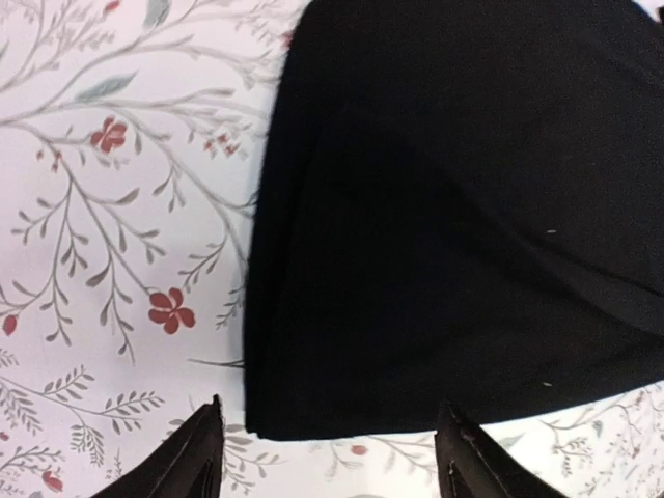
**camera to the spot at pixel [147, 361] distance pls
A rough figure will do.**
Depth: 124 millimetres.

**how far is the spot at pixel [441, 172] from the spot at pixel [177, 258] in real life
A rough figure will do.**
Estimated: 118 millimetres.

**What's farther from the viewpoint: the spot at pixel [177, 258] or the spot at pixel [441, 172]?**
That's the spot at pixel [441, 172].

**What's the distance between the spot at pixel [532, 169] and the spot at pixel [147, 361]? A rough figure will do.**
That's roughly 206 millimetres.

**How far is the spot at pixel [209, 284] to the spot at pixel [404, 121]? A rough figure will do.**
About 108 millimetres apart.

